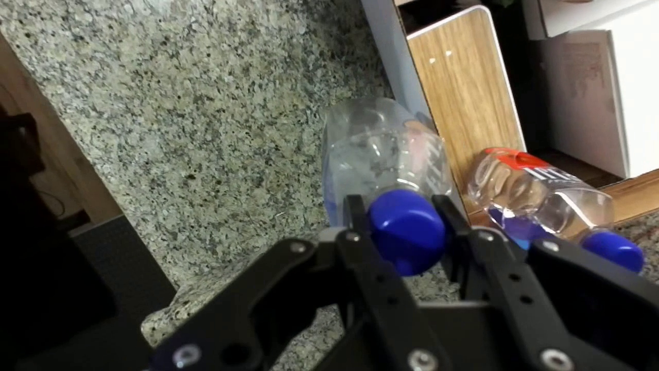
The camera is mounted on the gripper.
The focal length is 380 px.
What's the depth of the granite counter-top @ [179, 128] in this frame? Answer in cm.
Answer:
55.6
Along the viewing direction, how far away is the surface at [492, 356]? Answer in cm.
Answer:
8.0
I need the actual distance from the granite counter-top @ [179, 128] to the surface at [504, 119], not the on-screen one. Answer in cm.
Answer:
43.6
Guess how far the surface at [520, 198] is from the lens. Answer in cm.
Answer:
32.2
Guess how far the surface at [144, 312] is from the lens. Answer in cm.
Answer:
168.1
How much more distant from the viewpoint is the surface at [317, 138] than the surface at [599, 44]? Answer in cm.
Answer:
23.9
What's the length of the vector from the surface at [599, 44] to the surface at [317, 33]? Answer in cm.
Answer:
32.5
